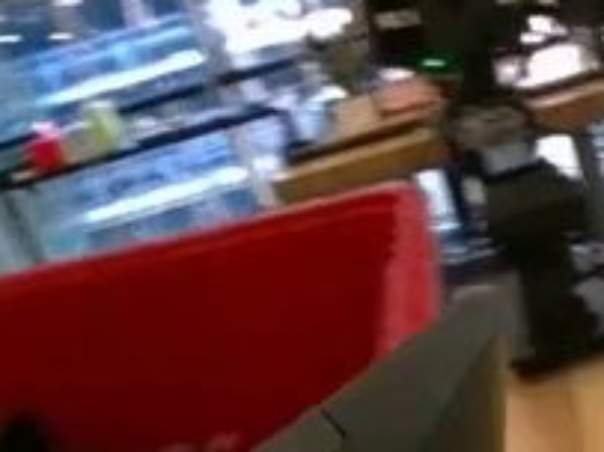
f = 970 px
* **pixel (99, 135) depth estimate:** 192 in
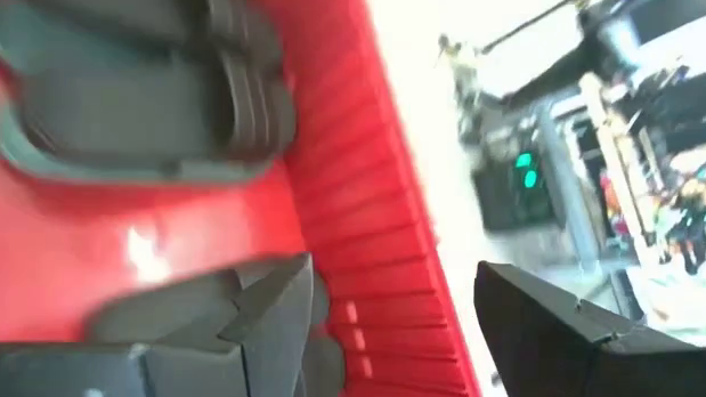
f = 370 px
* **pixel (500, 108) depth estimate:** 113 in
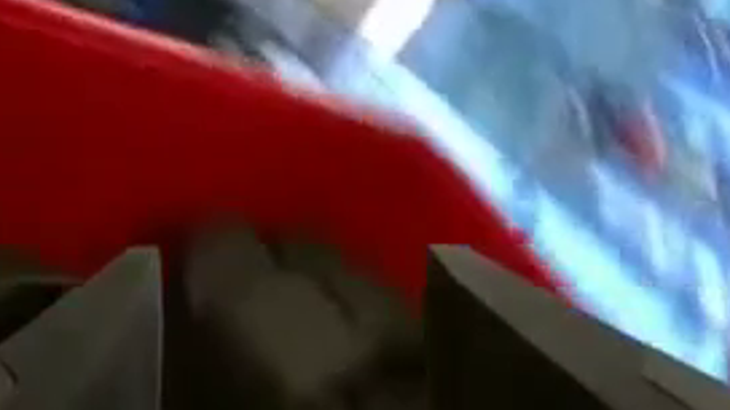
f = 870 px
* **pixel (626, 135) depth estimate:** 174 in
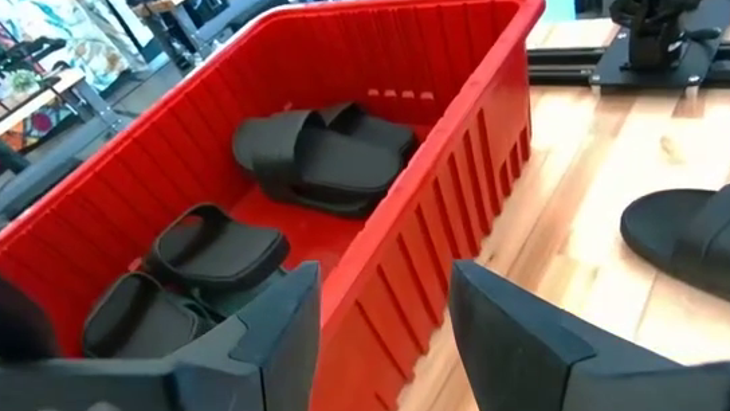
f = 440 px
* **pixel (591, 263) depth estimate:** 17 in
